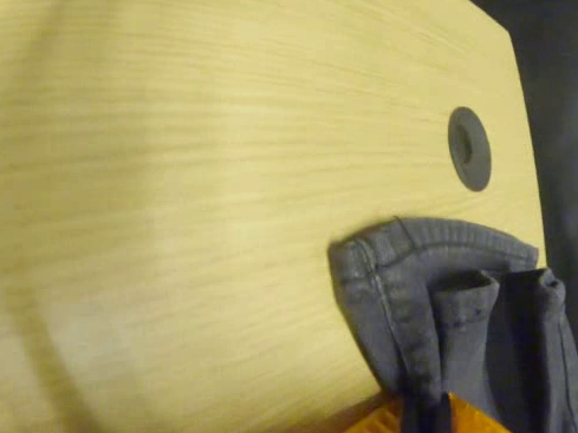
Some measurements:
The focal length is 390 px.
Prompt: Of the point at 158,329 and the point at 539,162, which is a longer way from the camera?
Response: The point at 539,162

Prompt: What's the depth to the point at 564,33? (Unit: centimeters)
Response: 45.7 centimetres

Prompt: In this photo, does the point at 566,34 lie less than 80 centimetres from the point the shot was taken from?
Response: Yes

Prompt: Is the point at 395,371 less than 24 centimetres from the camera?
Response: Yes

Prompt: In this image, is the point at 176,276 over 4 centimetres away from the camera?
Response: Yes

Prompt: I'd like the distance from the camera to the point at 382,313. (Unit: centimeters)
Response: 13.3 centimetres

